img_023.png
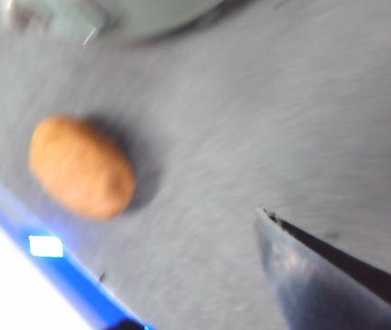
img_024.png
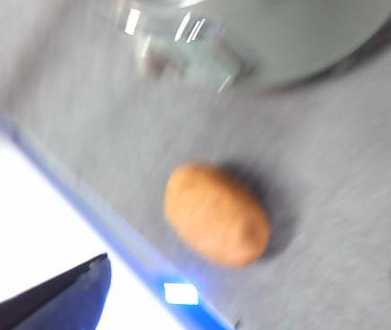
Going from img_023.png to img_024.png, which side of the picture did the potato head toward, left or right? right
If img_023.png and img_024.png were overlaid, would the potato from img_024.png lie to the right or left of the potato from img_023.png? right
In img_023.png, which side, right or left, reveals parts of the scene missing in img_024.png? right
